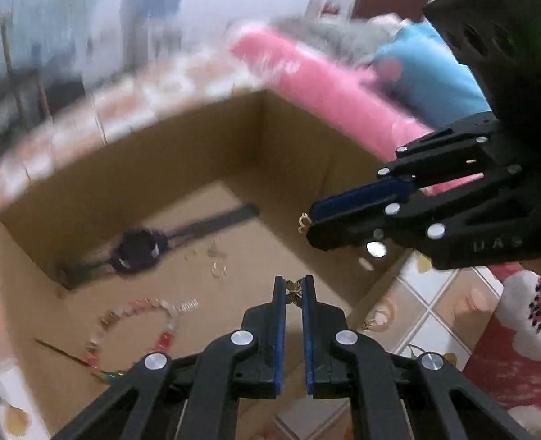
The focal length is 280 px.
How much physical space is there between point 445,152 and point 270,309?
0.411 feet

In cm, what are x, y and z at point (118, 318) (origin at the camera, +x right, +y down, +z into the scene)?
(-14.0, 8.8, 21.4)

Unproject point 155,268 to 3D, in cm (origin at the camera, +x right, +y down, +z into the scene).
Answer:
(-11.3, 4.7, 25.2)

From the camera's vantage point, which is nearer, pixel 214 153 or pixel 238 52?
pixel 214 153

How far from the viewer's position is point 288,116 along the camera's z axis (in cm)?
27.3

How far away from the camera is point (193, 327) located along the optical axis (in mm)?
223

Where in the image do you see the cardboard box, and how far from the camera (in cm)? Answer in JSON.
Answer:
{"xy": [184, 142], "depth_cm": 25.4}

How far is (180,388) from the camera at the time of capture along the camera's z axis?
6.3 centimetres

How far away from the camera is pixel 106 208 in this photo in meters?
0.231

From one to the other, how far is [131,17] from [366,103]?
67.02 inches

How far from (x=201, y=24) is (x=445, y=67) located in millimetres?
1819

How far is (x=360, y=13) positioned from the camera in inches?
91.31

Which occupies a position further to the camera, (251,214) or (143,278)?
(251,214)

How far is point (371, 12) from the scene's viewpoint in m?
2.220

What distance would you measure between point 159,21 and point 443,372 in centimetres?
182.0

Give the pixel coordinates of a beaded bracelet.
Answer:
[130,332]

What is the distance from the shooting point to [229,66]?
505 millimetres

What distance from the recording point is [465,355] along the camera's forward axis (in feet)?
0.739

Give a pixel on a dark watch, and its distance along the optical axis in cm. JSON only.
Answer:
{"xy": [137, 250], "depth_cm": 24.6}

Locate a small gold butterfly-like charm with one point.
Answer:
(294,287)

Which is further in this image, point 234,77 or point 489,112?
point 234,77
